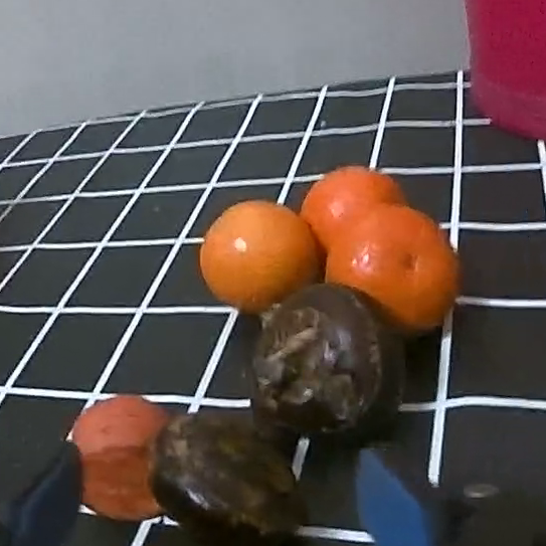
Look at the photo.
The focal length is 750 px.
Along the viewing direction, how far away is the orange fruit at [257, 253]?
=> 0.249 m
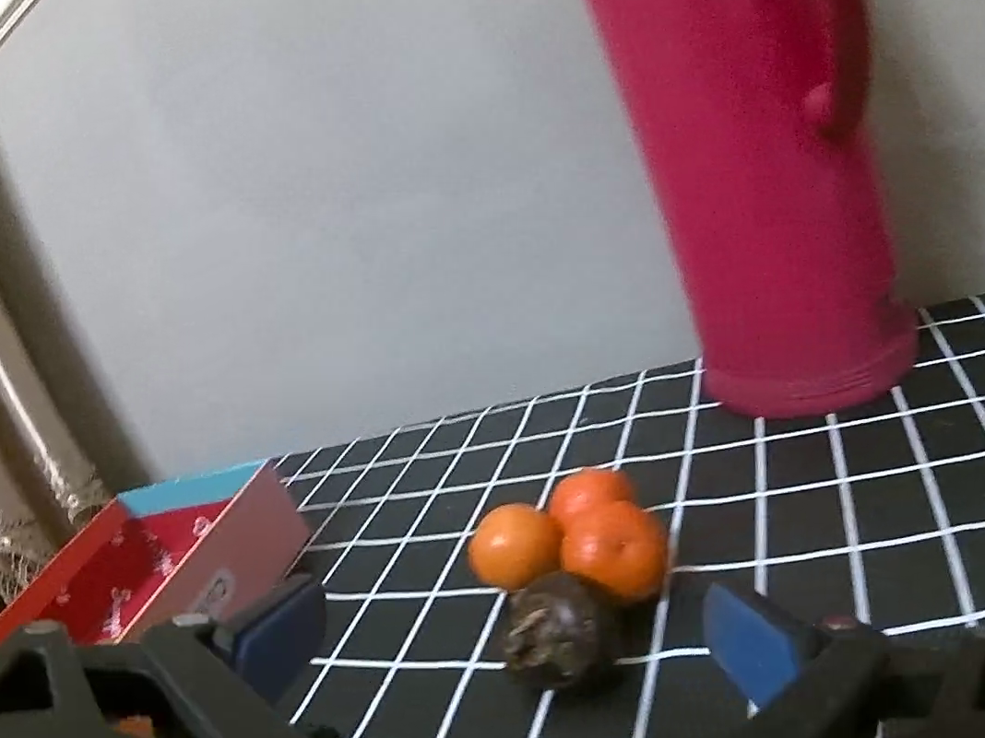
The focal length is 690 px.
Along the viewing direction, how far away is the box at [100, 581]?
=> 0.425 m
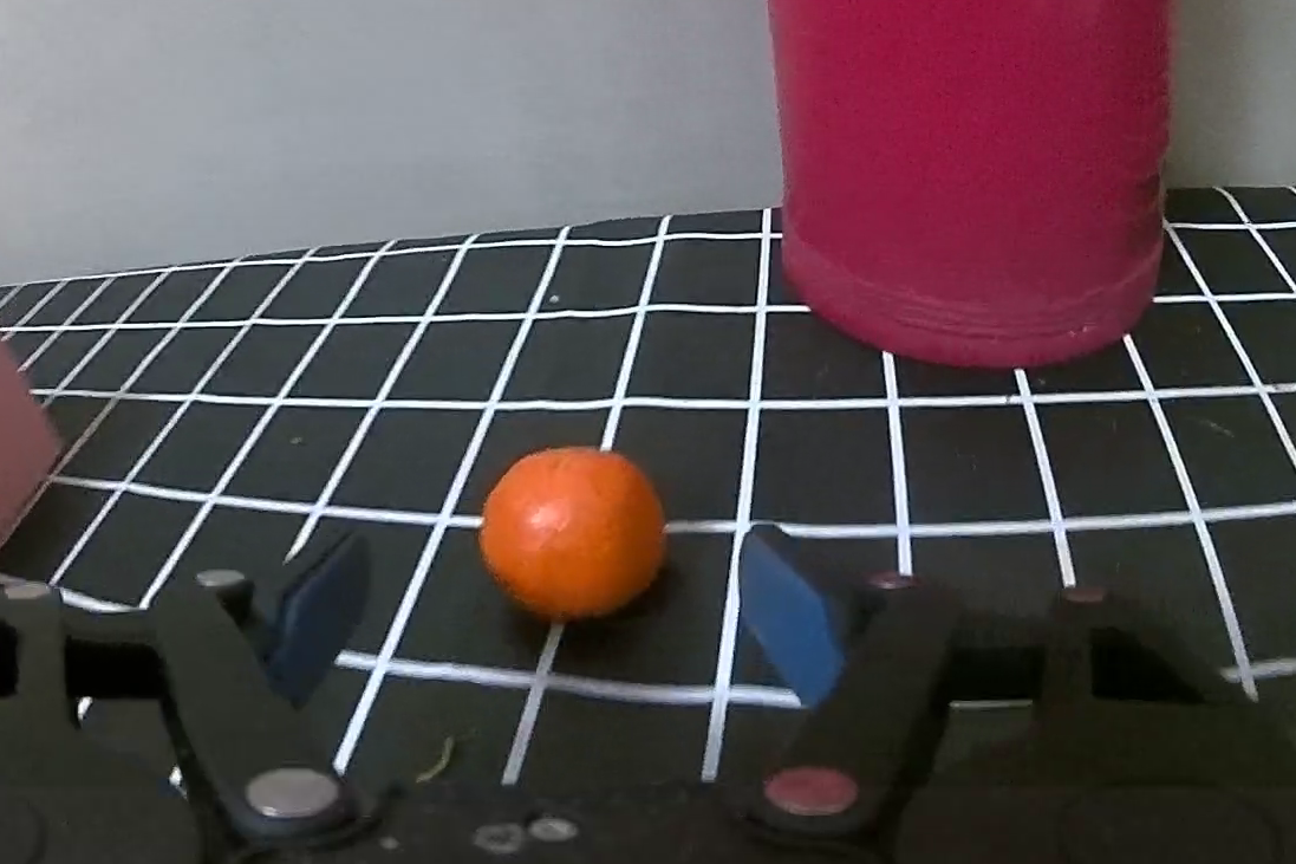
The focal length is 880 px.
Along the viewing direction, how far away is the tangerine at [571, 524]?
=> 0.175 m
